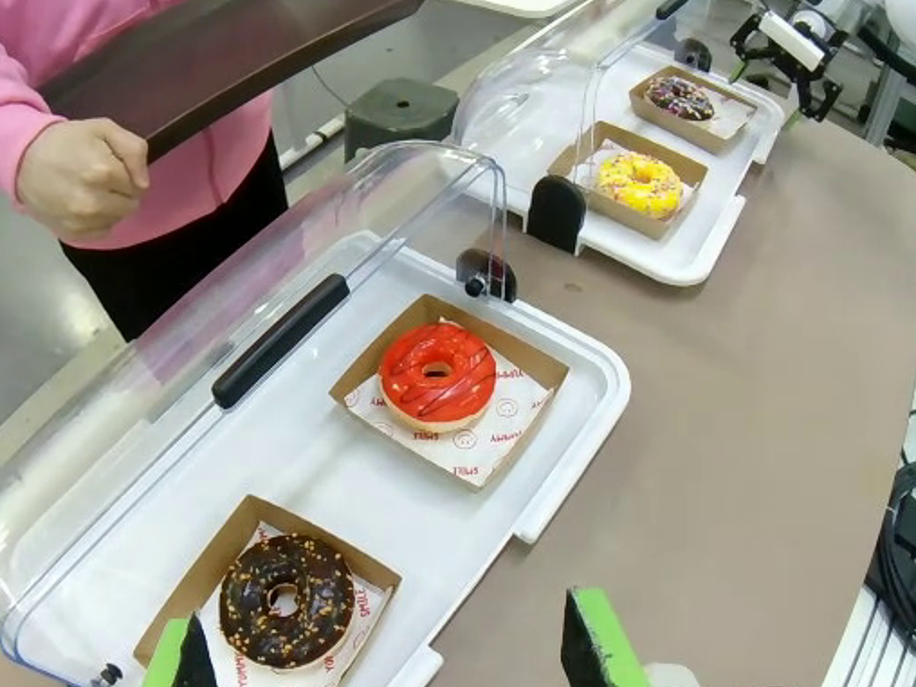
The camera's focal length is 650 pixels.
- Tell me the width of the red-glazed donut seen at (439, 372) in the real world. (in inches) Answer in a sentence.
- Width-wise, the red-glazed donut seen at (439, 372) comes in at 3 inches.
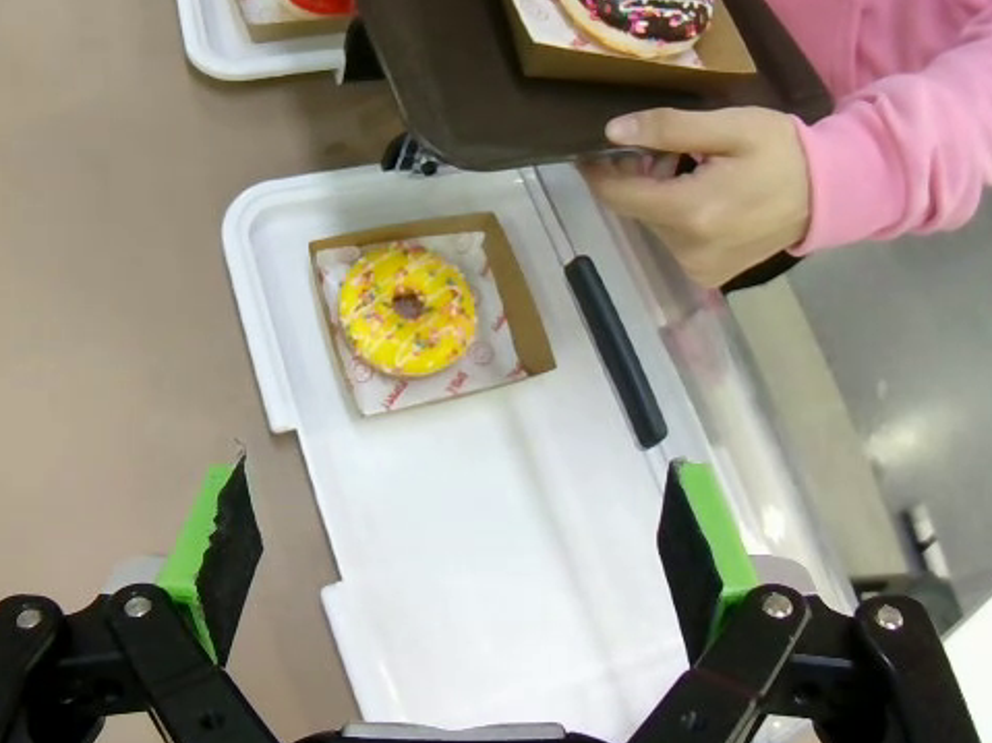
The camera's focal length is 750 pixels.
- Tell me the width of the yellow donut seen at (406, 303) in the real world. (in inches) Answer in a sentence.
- Width-wise, the yellow donut seen at (406, 303) comes in at 4 inches.
